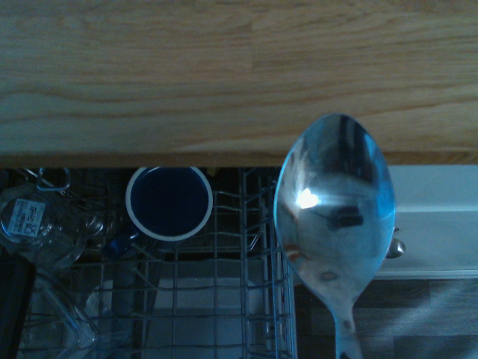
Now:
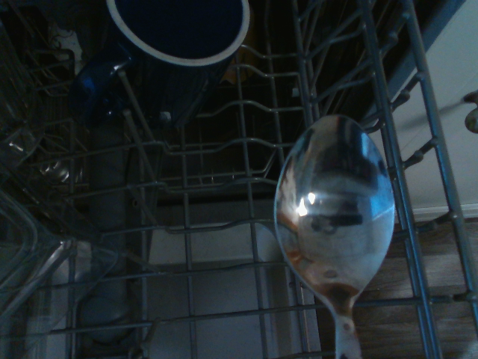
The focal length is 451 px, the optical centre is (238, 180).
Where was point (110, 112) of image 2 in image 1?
[123, 254]
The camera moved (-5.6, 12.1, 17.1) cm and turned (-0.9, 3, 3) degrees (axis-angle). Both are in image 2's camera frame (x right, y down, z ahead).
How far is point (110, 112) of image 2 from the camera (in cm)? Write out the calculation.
In image 1: (123, 254)
Lens distortion: small
With the camera's turn undone = (123, 254) rotated by (0.9, -3, -3) degrees = (102, 254)
Parallax in y = 254 - 112 = 142 px
Pixels from centre = 254 - 180 = 74 px
Depth = (focal length · move down - pixels from centre · move ahead) / parallax = (451 · 12.1 - 74 · 17.1) / 142 = (5457.1 - 1265.4) / 142 = 4191.7 / 142 = 29.5 cm
